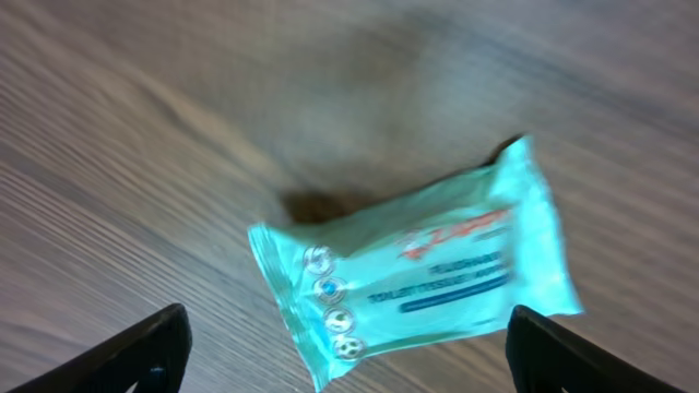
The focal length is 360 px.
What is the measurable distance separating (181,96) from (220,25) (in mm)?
37

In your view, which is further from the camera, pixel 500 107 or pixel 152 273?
pixel 152 273

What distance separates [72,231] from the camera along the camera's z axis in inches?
7.52

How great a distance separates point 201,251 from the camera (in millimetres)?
185

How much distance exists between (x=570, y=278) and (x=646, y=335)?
0.048 m

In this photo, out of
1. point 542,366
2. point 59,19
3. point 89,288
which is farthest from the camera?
point 89,288

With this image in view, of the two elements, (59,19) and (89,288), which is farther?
(89,288)

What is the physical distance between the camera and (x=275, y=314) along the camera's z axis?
19.0 centimetres

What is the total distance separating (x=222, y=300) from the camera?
0.192 metres

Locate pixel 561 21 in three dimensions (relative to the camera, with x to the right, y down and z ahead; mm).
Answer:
(86, -69, 140)

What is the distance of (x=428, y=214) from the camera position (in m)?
0.145

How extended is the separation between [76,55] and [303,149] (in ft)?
0.380

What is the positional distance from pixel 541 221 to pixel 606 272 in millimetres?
47

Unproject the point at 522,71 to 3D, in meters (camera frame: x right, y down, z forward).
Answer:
(0.073, -0.051, 0.146)

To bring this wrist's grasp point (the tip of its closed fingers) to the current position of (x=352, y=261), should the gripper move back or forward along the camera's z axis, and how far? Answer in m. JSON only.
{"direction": "forward", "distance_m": 0.047}

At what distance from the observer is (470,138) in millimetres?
156

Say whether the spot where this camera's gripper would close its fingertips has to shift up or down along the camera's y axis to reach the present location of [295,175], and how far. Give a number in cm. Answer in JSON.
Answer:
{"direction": "up", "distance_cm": 4.4}

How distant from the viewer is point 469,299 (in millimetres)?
144

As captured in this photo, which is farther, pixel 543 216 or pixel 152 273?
pixel 152 273

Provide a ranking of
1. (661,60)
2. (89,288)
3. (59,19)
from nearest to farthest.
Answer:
(661,60) → (59,19) → (89,288)

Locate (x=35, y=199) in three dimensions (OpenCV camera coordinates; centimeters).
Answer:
(-16.7, 0.2, 18.8)

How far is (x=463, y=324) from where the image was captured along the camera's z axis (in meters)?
0.149

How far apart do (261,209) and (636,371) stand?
149 millimetres

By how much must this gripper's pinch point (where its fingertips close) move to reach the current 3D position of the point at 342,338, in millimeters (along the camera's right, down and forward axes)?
(-1, 27, 57)

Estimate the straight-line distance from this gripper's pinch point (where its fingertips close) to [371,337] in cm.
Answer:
6.3

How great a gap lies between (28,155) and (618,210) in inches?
11.36

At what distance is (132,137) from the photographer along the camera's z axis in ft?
0.567
